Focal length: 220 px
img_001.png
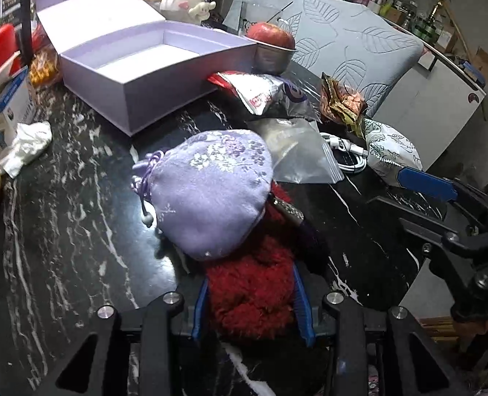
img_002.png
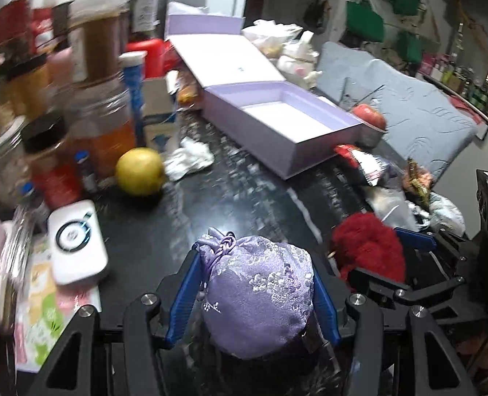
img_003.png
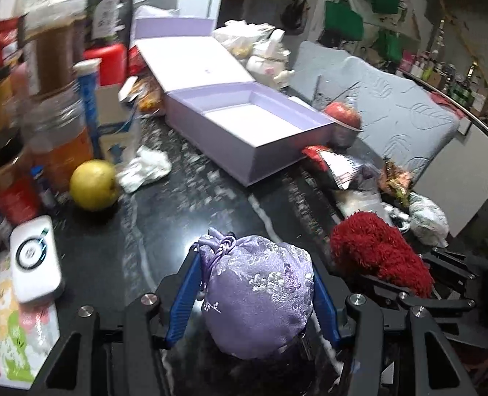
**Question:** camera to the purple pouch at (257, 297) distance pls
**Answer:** 9.0 centimeters

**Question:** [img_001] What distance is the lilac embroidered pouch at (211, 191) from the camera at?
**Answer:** 8.6 centimeters

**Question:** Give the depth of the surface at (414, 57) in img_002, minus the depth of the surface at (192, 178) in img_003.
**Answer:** 127.4 centimeters

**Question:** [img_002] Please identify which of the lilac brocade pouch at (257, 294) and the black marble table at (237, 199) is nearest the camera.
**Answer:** the lilac brocade pouch

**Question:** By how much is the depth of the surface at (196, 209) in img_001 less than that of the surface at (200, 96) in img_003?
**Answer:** 31.0 centimeters

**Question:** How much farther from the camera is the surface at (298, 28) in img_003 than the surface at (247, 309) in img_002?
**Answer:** 167.5 centimeters

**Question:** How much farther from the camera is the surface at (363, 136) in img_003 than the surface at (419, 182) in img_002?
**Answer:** 29.6 centimeters

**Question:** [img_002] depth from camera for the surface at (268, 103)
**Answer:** 49.0 centimeters

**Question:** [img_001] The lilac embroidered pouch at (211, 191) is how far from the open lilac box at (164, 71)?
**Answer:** 16.5 centimeters

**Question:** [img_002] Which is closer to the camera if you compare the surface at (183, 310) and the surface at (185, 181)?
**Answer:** the surface at (183, 310)

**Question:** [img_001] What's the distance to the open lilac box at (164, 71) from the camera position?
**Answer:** 18.0 centimeters

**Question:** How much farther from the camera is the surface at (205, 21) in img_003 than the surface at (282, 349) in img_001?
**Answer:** 34.2 centimeters

